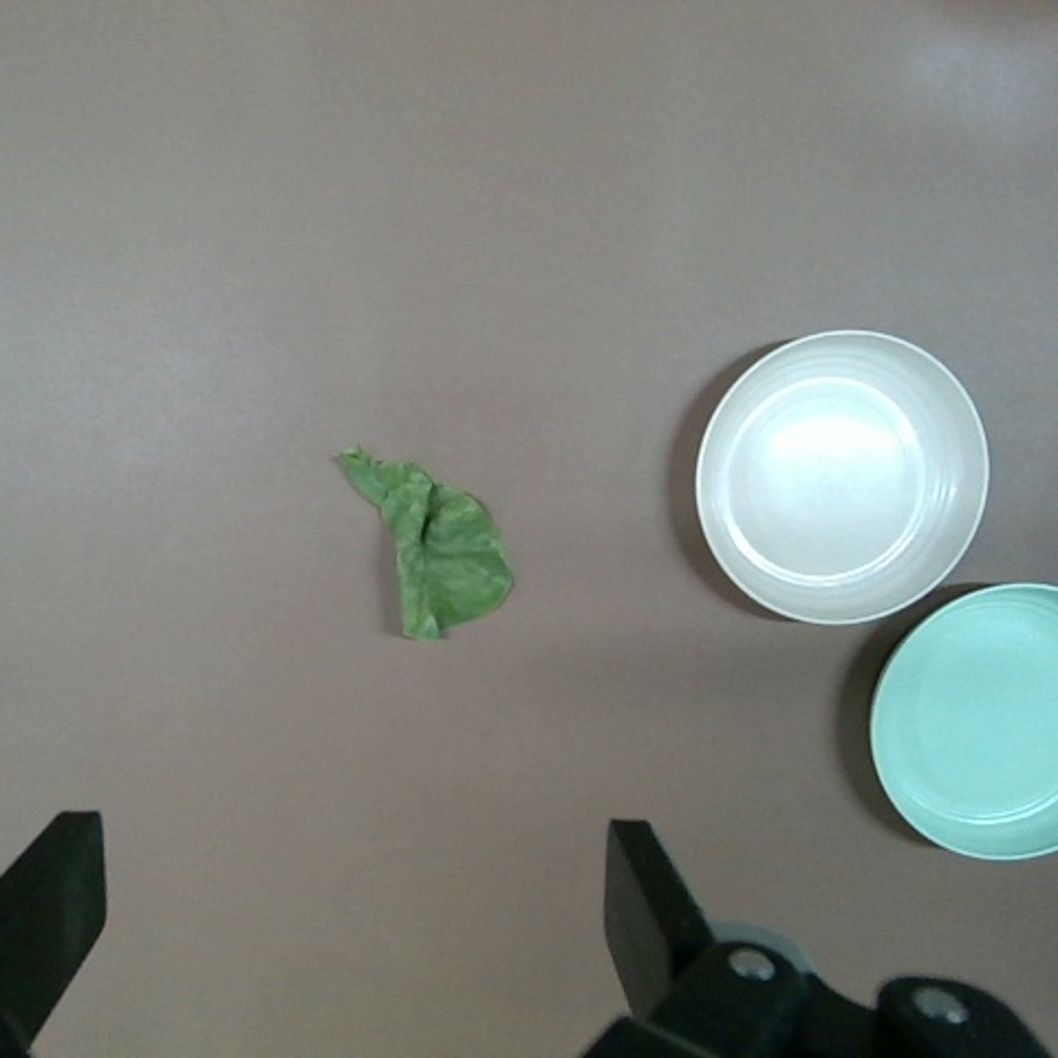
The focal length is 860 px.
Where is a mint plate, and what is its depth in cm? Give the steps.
Position in the image: (992, 719)
Endpoints: (988, 587), (988, 858)
Size in pixels = 858 − 587 = 271 px
Real size ≈ 19.7 cm
Depth = focal length × real size ÷ size in pixels = 860 × 19.7 ÷ 271 = 62.5 cm
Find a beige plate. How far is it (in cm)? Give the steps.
Position in the image: (843, 474)
Endpoints: (695, 478), (988, 478)
Size in pixels = 988 − 695 = 293 px
Real size ≈ 19.9 cm
Depth = focal length × real size ÷ size in pixels = 860 × 19.9 ÷ 293 = 58.4 cm
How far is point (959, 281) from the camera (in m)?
0.58
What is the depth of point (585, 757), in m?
0.62
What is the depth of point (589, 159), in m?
0.57
